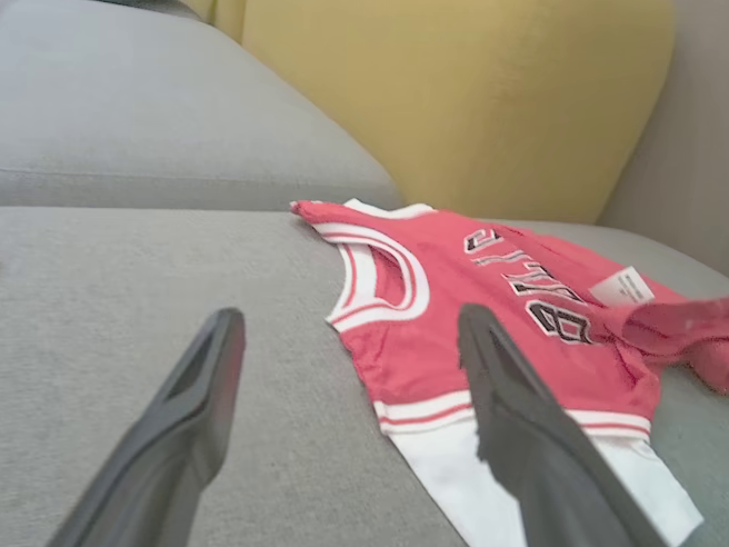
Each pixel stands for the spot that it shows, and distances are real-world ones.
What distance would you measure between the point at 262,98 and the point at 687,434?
2.446 feet

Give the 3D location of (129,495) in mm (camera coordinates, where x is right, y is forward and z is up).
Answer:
(-29, 65, -27)

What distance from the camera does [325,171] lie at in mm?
699

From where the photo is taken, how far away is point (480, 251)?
1.417ft

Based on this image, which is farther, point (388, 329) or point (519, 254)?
point (519, 254)

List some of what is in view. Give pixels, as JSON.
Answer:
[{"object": "jersey", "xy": [445, 339]}]

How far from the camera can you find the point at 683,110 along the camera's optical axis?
785mm

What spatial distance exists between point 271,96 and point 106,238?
603 millimetres

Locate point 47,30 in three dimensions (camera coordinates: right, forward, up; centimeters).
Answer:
(-55.4, 92.0, 42.6)

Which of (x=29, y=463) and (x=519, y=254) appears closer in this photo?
(x=29, y=463)

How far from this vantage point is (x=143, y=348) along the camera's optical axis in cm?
27.4

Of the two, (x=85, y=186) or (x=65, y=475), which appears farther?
(x=85, y=186)

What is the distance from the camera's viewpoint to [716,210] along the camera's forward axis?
75.1 cm

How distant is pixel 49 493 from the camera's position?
0.20 meters

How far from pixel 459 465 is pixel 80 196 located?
47.5 cm

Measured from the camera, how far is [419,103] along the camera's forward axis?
0.79 m

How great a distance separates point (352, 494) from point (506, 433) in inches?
6.68

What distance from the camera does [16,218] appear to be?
373 millimetres
